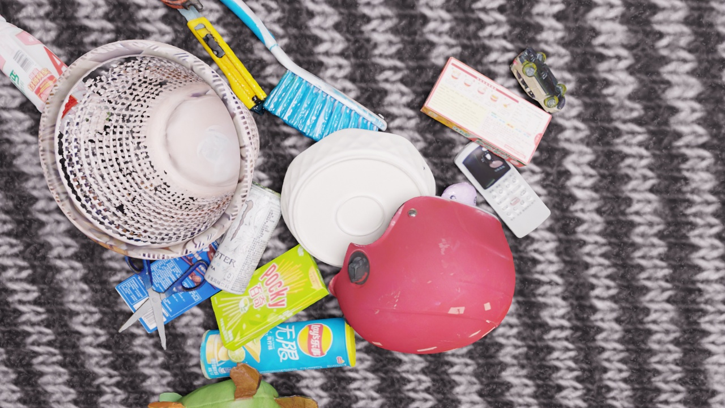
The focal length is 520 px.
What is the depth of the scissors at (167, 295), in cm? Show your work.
Edges: (119, 331), (216, 243)
Physical span across the line of sight ~ 18.4 cm
Span in pixels = sqrt((216 - 119)**2 + (331 - 243)**2) = 131 px
Distance from the camera = focal length * physical span / span in pixels = 520 * 18.4 / 131 = 73.0 cm
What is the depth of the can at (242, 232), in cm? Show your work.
Edges: (269, 188), (221, 289)
Physical span across the line of sight ~ 15.1 cm
Span in pixels = sqrt((269 - 221)**2 + (289 - 188)**2) = 112 px
Distance from the camera = focal length * physical span / span in pixels = 520 * 15.1 / 112 = 70.1 cm
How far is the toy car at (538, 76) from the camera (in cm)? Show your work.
Edges: (521, 52), (558, 111)
Physical span across the line of sight ~ 9.1 cm
Span in pixels = sqrt((558 - 521)**2 + (111 - 52)**2) = 70 px
Distance from the camera = focal length * physical span / span in pixels = 520 * 9.1 / 70 = 67.6 cm
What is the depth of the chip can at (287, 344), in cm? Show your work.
Edges: (200, 355), (355, 341)
Physical span across the line of sight ~ 22.2 cm
Span in pixels = sqrt((355 - 200)**2 + (355 - 341)**2) = 156 px
Distance from the camera = focal length * physical span / span in pixels = 520 * 22.2 / 156 = 74.0 cm
